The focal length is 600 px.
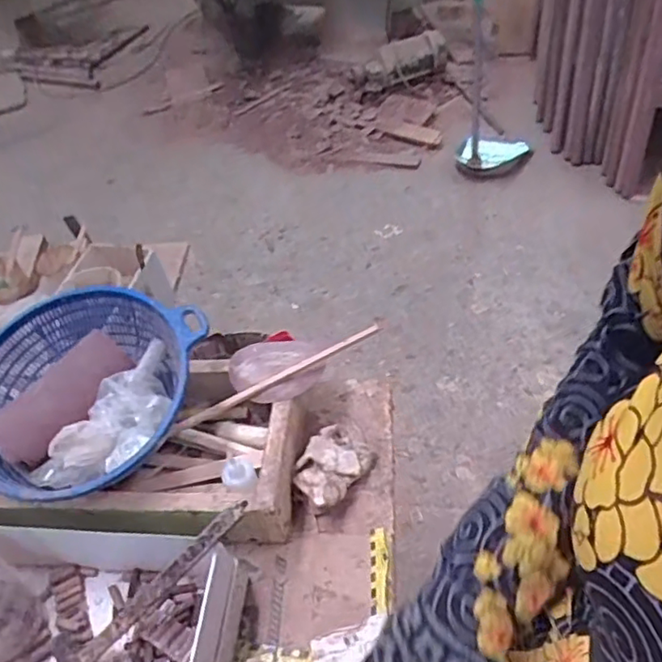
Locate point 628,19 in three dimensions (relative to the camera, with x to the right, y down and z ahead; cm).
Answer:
(92.4, -96.9, 186.2)

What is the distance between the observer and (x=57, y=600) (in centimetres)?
62.5

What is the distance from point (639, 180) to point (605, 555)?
2.158m

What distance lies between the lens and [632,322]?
0.403 metres

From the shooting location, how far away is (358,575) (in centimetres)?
61.9

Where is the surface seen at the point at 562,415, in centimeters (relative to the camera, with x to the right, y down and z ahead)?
(16.8, 6.1, 43.5)

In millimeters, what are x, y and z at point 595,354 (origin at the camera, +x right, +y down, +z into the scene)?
(192, 17, 436)

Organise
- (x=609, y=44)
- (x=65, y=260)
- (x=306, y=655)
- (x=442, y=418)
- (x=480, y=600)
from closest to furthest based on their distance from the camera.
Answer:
(x=480, y=600) → (x=306, y=655) → (x=65, y=260) → (x=442, y=418) → (x=609, y=44)

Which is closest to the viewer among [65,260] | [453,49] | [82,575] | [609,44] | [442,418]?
[82,575]

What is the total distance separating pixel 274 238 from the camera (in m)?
2.303

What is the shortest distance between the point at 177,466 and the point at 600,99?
2027 mm

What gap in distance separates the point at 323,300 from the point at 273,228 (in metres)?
0.470

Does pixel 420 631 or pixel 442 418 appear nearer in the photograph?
pixel 420 631

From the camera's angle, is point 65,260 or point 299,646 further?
point 65,260

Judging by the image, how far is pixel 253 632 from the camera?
599 mm

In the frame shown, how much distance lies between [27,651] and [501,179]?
84.08 inches

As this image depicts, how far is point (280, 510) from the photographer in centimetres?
60.9

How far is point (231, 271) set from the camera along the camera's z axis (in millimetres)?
2189

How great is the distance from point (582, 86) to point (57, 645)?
2276 mm

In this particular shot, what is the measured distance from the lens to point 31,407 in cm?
64.4

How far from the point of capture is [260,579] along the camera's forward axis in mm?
633

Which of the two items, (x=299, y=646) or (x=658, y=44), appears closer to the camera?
(x=299, y=646)

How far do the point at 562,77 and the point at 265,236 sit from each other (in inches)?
49.41
